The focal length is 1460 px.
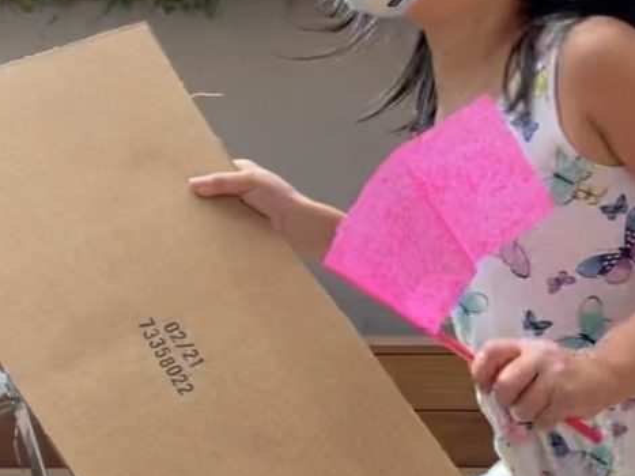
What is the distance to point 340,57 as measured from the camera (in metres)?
3.51

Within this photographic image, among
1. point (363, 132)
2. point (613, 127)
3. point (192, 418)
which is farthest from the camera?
point (363, 132)

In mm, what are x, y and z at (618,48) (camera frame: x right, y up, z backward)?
(215, 135, -1043)

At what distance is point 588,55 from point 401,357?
2172 mm

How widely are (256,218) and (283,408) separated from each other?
14cm

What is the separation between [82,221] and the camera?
909 millimetres

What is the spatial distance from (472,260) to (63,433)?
27 cm

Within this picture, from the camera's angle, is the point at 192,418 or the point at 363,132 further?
the point at 363,132

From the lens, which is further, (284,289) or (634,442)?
(634,442)

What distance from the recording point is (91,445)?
2.78 ft

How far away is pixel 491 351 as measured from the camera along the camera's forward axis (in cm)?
94

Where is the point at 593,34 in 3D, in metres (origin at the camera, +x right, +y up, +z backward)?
(0.20, 0.15, -1.06)

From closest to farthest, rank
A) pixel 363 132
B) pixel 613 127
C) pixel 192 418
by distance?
1. pixel 192 418
2. pixel 613 127
3. pixel 363 132

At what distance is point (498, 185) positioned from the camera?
3.01 feet

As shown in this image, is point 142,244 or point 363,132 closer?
point 142,244

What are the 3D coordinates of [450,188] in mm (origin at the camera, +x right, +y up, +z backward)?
(84, 31, -918)

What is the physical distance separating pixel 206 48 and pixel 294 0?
242 mm

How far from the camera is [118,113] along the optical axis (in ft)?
3.15

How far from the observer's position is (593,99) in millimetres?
1053

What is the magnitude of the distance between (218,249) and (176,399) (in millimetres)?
112

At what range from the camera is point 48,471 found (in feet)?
10.6

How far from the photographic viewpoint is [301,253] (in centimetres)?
115

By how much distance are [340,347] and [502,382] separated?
10 centimetres
